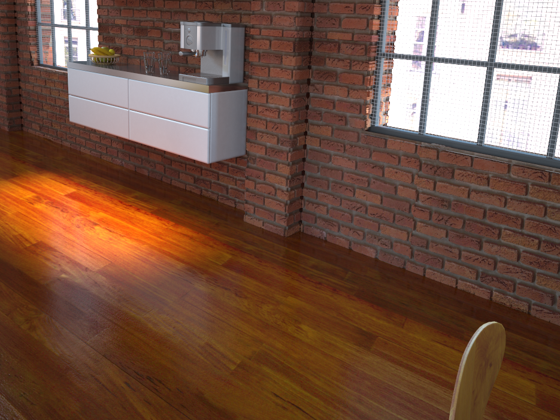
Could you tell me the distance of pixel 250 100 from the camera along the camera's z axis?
311 cm

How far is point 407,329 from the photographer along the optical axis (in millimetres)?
2348

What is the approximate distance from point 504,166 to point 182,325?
1.58 m

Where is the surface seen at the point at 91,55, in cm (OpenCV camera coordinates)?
(-141, -115, 382)

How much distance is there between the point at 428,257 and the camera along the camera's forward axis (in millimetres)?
2764

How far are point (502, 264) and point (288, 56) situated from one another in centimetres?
152

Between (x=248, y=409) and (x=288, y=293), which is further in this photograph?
(x=288, y=293)

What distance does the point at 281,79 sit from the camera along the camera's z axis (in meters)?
2.93

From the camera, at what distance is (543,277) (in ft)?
7.95

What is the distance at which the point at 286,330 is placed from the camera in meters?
2.30

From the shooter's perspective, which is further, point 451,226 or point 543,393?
point 451,226

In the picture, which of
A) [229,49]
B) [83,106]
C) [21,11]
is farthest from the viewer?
[21,11]

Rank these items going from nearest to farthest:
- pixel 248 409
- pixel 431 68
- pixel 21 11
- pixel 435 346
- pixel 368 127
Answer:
pixel 248 409 → pixel 435 346 → pixel 431 68 → pixel 368 127 → pixel 21 11

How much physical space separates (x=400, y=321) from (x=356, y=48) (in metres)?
1.38

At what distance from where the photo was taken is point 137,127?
357cm

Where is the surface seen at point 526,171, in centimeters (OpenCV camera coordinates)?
(109, -17, 233)

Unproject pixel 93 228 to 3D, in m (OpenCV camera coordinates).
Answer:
(-1.11, 0.11, 3.19)

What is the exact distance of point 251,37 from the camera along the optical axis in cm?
300

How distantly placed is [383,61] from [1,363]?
2196 mm

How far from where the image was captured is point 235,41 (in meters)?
3.13

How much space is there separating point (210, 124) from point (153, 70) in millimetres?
838

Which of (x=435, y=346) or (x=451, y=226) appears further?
(x=451, y=226)

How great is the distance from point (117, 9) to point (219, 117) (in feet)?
5.26
